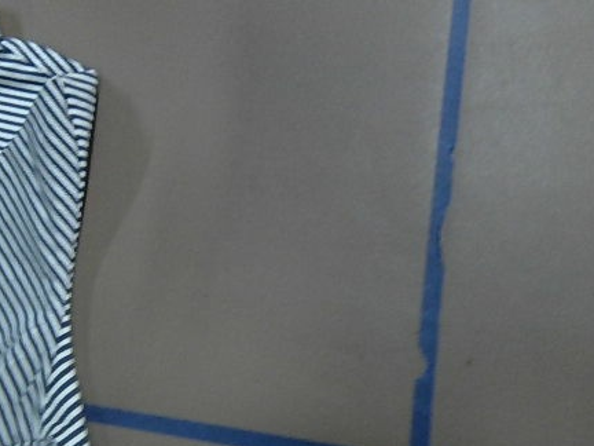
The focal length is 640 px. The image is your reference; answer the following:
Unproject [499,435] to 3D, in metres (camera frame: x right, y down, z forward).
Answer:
(0.102, 0.107, 0.320)

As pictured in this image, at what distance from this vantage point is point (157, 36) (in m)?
0.418

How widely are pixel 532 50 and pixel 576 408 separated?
19.9 centimetres

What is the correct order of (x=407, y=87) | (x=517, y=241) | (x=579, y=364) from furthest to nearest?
(x=407, y=87) > (x=517, y=241) > (x=579, y=364)

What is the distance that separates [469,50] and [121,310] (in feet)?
0.833

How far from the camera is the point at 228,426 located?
0.338 m

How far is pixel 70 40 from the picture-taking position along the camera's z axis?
0.429 m

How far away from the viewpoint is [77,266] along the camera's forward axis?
379mm

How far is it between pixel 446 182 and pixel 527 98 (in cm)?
6.6

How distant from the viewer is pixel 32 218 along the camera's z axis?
38.8 centimetres

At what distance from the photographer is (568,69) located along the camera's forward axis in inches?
14.69

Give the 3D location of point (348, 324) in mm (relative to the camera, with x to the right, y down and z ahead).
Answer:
(28, 55, 346)

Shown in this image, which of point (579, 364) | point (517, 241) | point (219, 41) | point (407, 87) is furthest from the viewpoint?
point (219, 41)

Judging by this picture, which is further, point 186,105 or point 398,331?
point 186,105

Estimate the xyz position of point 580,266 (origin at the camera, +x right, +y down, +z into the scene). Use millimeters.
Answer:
(147, 23, 340)

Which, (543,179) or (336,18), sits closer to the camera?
(543,179)

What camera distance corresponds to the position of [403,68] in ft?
1.269

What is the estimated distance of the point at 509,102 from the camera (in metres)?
0.372

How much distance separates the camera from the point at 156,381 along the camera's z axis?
1.149 ft

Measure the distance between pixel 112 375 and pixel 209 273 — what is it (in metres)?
0.081

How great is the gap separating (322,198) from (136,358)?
5.54 inches

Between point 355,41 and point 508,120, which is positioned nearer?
point 508,120

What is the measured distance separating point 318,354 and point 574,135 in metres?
0.184
